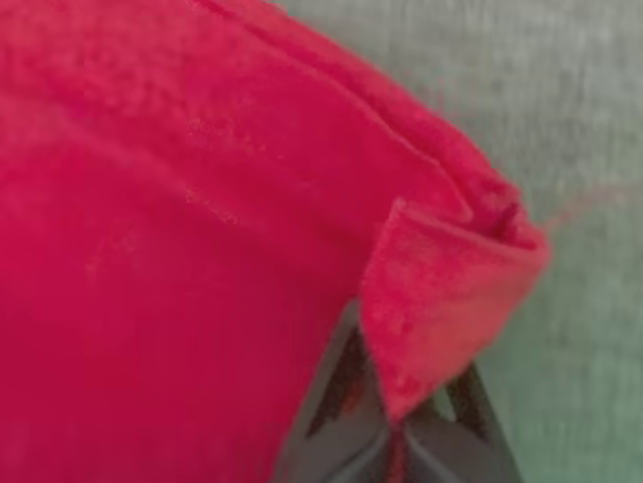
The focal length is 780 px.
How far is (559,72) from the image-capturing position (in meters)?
0.129

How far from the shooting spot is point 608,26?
12.9cm

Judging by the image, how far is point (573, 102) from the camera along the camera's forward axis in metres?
0.129

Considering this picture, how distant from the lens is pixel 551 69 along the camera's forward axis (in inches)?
5.09

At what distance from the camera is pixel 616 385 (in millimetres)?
125

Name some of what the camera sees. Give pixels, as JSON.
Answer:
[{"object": "red hem", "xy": [462, 275]}]

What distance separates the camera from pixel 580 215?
0.418 ft

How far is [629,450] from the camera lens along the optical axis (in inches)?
4.84

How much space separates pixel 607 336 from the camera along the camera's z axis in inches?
4.96
